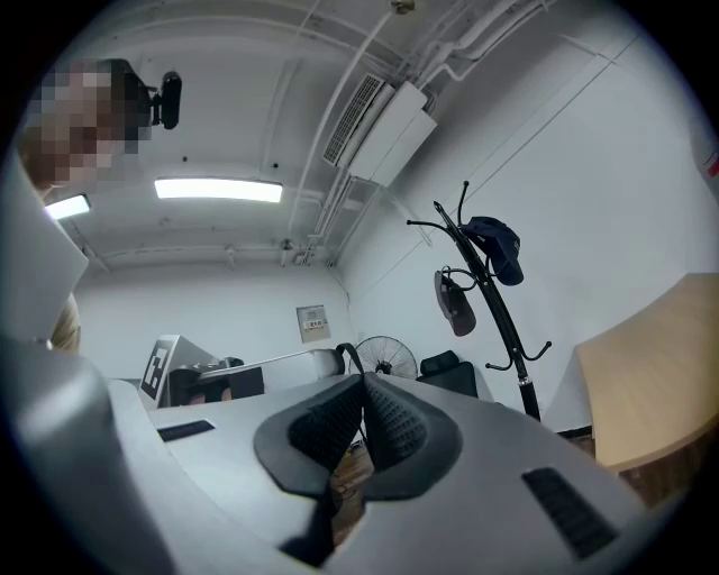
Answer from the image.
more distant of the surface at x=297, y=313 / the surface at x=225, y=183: the surface at x=297, y=313
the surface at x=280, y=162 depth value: 1.69 m
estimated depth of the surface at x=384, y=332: 2.36 m
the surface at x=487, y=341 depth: 1.25 m
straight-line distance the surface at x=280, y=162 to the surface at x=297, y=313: 2.17 m
